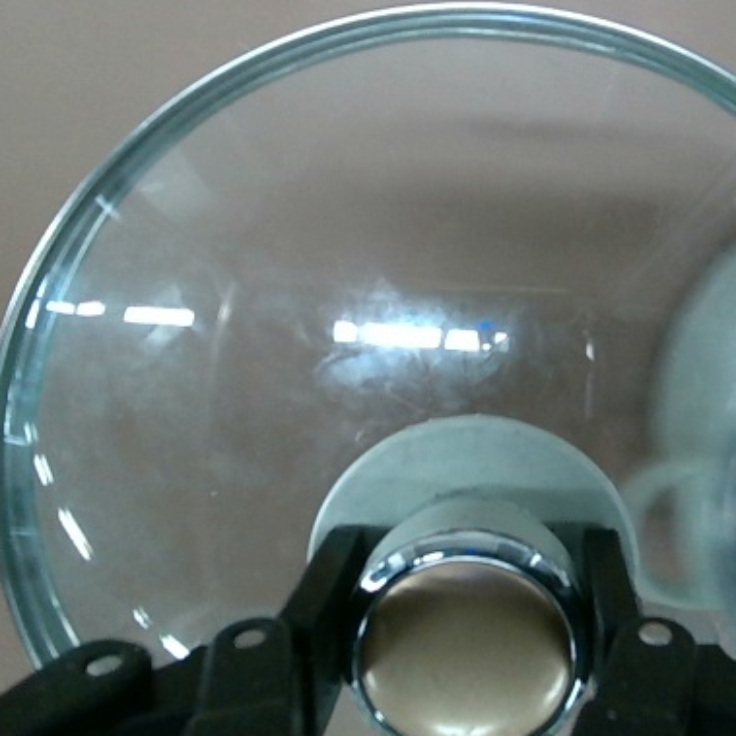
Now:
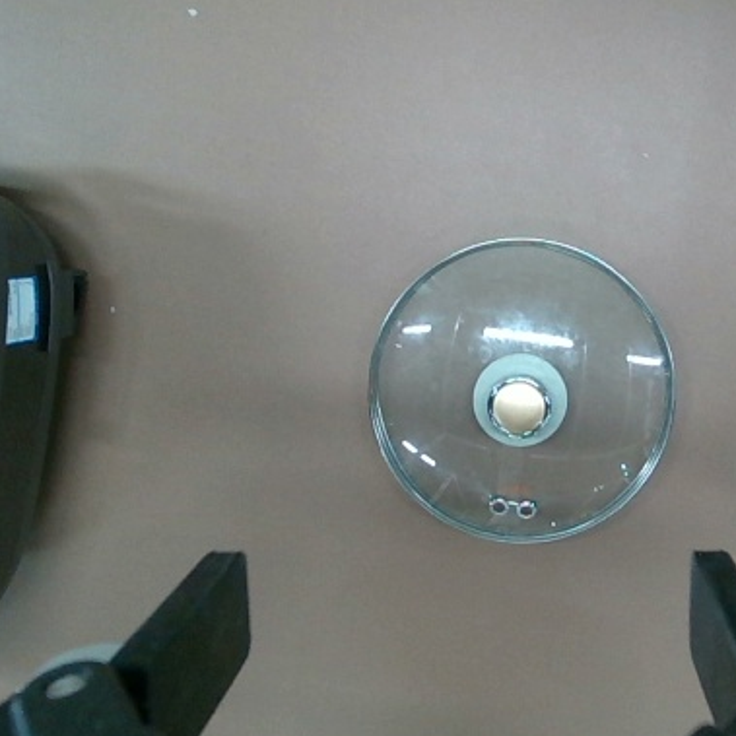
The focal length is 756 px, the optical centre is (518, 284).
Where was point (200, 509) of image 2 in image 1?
out of view
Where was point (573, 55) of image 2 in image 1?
out of view
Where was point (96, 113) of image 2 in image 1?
out of view
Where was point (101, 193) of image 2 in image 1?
out of view
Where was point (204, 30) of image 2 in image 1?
out of view
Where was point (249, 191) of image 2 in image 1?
out of view
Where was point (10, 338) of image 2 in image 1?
out of view
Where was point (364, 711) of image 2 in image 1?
out of view
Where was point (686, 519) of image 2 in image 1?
hidden
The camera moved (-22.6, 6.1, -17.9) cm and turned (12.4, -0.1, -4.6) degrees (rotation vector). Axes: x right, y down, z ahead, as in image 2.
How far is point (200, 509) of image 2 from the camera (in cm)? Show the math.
In image 1: out of view, so can't triangulate
Estimated depth ~ 60.8 cm
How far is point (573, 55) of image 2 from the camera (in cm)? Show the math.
In image 1: out of view, so can't triangulate
Estimated depth ~ 57.9 cm
